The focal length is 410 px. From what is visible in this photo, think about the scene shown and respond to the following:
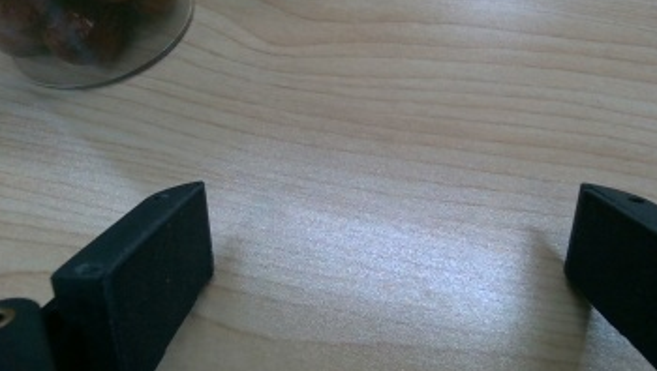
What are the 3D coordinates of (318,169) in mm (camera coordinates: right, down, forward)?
(-3, -5, 130)

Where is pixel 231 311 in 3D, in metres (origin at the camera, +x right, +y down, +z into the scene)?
(-0.025, 0.034, 0.110)

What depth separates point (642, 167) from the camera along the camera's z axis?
0.123 metres

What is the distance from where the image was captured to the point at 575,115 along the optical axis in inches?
5.27

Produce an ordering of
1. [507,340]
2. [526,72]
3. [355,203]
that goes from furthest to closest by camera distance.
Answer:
[526,72] → [355,203] → [507,340]

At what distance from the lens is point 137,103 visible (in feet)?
0.481

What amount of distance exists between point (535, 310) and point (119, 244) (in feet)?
0.324

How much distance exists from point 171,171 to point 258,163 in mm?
27

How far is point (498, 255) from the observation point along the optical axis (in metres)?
0.113

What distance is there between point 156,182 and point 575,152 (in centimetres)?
13.4

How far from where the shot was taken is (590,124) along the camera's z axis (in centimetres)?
13.2

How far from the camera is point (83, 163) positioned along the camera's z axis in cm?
13.5

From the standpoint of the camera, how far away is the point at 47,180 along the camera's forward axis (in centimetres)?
13.3

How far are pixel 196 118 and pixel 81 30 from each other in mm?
45

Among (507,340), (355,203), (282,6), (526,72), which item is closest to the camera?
(507,340)

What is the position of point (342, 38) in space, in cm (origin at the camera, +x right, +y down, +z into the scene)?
(0.6, -5.7, 15.7)

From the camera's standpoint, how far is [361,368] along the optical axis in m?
0.101

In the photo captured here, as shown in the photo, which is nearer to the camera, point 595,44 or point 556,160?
point 556,160

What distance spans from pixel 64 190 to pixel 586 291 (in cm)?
14.7

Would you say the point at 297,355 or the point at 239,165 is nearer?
the point at 297,355

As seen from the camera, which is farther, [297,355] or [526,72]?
[526,72]

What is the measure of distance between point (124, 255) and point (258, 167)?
7.1 centimetres

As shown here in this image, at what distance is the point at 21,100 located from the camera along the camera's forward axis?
0.150 m
